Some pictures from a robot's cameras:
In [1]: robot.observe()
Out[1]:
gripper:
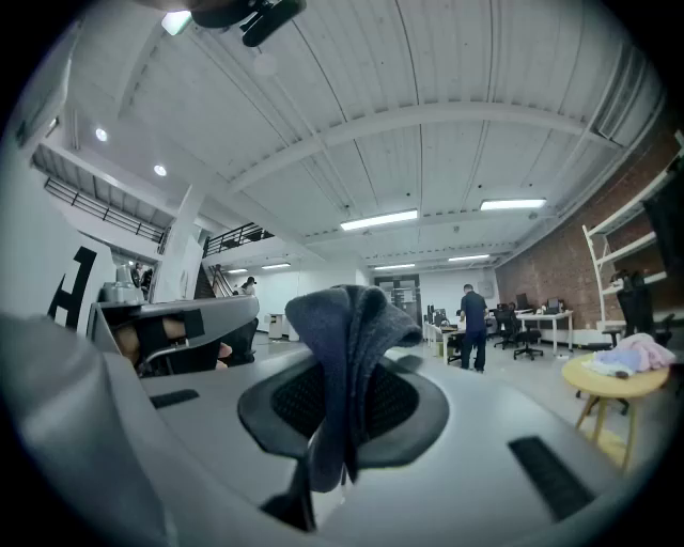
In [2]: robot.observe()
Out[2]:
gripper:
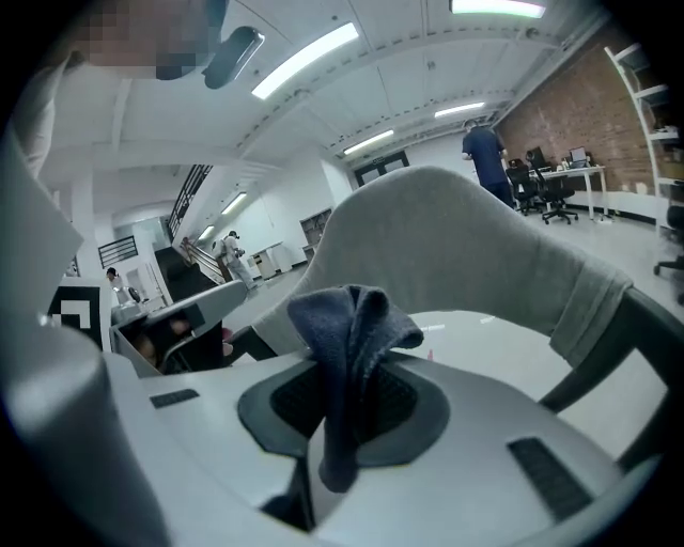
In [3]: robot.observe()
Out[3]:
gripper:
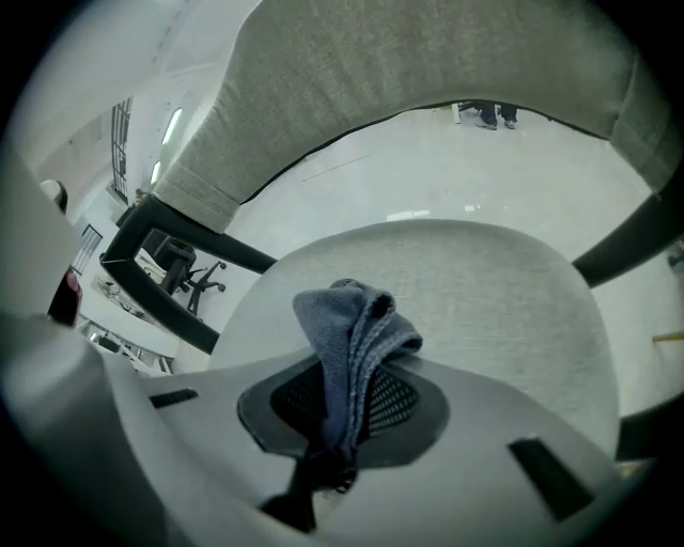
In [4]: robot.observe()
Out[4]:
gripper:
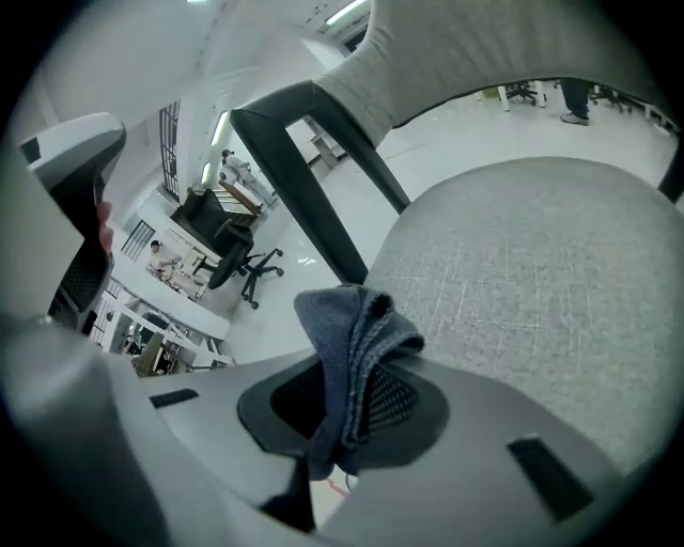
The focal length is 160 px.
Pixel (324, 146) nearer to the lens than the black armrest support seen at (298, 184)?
No

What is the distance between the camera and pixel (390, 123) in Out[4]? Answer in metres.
0.18 m

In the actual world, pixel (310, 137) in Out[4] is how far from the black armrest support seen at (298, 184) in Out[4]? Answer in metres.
3.85 m

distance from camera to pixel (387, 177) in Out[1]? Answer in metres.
2.03 m

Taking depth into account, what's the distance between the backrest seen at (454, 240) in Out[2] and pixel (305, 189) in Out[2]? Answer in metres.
3.78 m

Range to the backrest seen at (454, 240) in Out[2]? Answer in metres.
0.22 m

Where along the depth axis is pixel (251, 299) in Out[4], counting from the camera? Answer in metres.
1.32 m

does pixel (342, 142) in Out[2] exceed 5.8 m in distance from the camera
No

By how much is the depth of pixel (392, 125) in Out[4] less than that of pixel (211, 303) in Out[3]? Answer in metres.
1.00 m

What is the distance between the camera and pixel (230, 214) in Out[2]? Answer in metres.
4.44 m

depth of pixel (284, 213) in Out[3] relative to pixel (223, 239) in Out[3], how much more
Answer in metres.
1.30 m

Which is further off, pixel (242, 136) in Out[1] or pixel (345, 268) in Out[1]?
Pixel (345, 268) in Out[1]

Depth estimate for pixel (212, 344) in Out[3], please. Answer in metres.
0.19 m

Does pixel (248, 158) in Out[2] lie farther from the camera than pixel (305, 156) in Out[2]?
No

